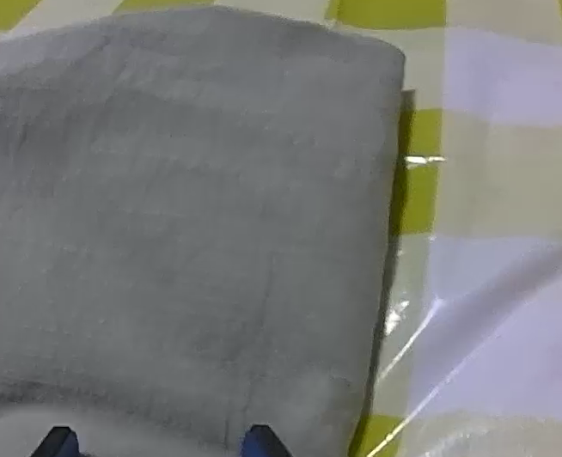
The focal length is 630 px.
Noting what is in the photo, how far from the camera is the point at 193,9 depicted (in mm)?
215

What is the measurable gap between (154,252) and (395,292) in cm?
6.8

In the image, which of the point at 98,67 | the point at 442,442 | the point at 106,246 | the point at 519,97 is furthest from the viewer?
the point at 519,97

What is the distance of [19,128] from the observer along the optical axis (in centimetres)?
19.0

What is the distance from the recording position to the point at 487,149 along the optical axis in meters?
0.21

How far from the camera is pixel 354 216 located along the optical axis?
0.579ft

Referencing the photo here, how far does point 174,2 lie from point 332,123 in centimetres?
16.0

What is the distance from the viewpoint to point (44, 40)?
0.20 meters

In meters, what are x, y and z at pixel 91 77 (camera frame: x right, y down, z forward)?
(-0.059, -0.049, 0.195)

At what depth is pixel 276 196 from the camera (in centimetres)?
17.7

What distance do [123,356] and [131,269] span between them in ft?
0.08

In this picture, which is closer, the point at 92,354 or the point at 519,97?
the point at 92,354

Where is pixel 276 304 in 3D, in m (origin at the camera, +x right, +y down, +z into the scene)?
(-0.001, 0.019, 0.161)

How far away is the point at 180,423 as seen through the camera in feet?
0.49

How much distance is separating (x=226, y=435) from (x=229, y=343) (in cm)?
2.3

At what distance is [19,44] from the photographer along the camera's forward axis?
0.20 meters

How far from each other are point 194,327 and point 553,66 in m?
0.18

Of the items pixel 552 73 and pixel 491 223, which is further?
pixel 552 73

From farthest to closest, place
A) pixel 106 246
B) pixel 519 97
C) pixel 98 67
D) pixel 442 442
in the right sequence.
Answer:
pixel 519 97, pixel 98 67, pixel 106 246, pixel 442 442

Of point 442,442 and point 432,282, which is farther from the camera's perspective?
point 432,282

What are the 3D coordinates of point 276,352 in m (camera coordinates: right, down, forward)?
(-0.001, 0.030, 0.155)

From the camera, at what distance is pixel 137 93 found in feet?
0.64
